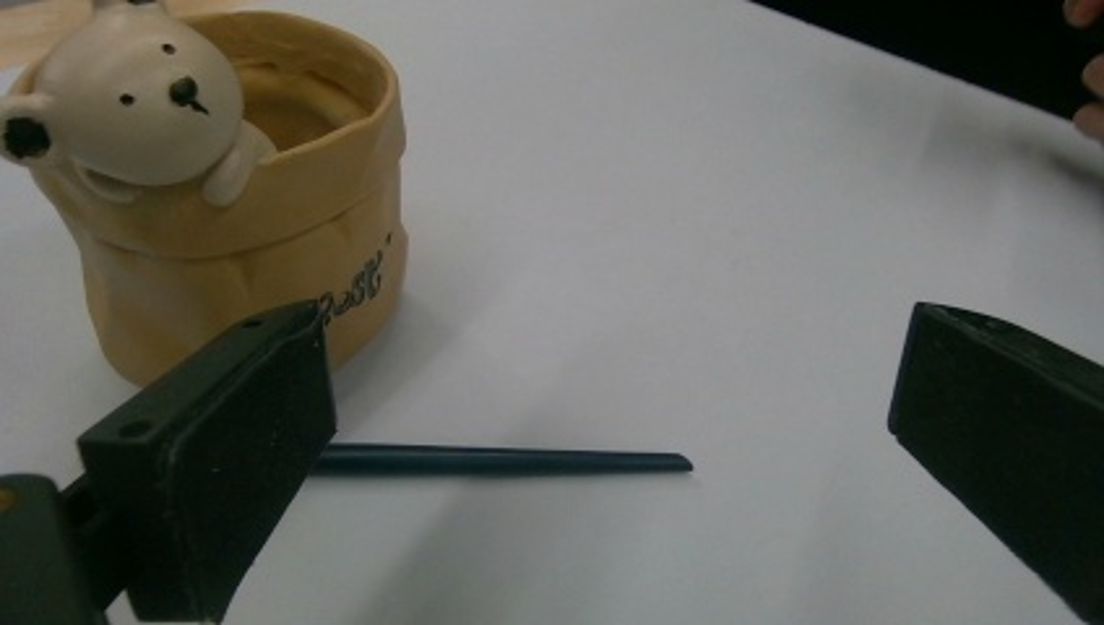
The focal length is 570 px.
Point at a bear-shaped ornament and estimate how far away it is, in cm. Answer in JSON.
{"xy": [128, 115], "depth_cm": 8.5}
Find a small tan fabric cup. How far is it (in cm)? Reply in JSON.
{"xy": [193, 264], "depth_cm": 11.3}
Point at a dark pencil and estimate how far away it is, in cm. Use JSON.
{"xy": [363, 459], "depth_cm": 14.9}
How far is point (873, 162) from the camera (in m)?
0.319
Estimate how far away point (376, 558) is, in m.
0.138
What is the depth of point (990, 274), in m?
0.266
